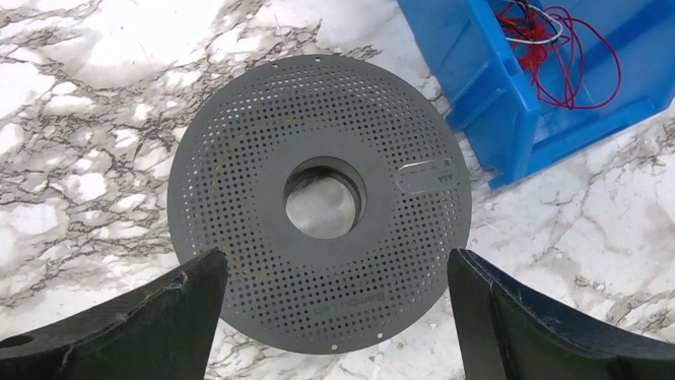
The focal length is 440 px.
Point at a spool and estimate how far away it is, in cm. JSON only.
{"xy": [230, 178], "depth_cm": 28.2}
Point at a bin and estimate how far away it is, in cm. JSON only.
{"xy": [494, 107], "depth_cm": 30.0}
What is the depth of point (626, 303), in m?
0.38
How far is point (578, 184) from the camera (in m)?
0.39
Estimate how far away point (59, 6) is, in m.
0.35
